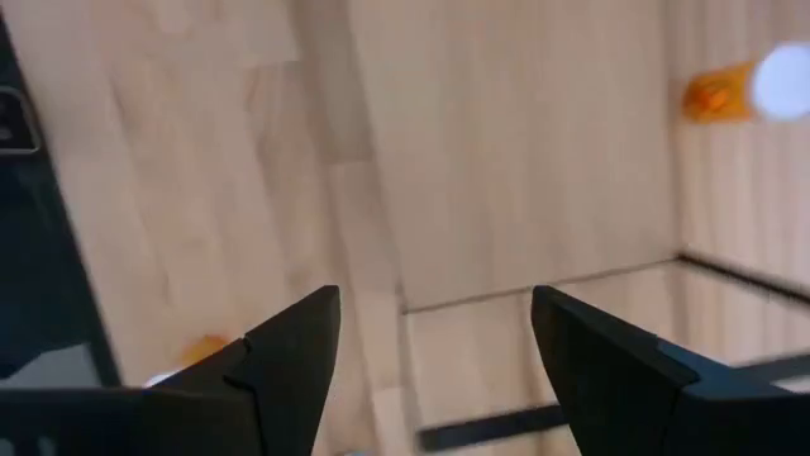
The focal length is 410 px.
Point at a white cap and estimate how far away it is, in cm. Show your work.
Location: (780, 86)
Edges: (780, 46), (780, 119)
Size in pixels = 119 − 46 = 73 px
Physical size ≈ 4.4 cm
Depth = focal length × physical size / size in pixels = 410 × 4.4 / 73 = 24.7 cm
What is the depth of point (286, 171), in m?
0.305
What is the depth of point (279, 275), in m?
0.317
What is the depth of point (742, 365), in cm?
35.1
